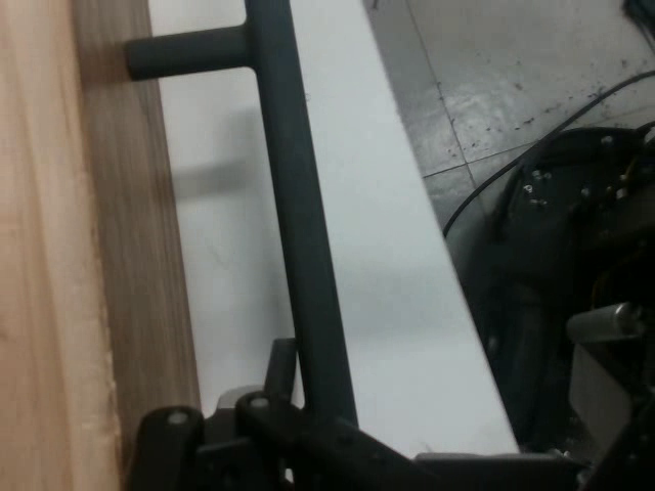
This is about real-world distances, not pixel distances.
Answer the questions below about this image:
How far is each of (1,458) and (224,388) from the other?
15.3 cm

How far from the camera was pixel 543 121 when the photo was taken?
907mm

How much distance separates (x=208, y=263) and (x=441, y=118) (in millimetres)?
700

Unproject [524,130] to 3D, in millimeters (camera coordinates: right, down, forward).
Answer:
(285, -166, 903)

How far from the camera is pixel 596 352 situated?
0.163m

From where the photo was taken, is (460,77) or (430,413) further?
(460,77)

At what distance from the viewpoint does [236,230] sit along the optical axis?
0.876ft

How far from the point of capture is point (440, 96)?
909mm

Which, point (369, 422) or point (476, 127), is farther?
point (476, 127)

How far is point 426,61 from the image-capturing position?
91.6cm

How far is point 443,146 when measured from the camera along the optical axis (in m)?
0.895

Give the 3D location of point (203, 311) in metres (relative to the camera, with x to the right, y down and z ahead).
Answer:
(-0.053, 0.028, 0.262)

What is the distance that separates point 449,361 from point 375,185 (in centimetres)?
8.2

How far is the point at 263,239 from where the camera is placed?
267 mm

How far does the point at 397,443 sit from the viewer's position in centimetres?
25.7

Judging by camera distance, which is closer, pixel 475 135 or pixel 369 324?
pixel 369 324

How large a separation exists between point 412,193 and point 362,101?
1.86 inches
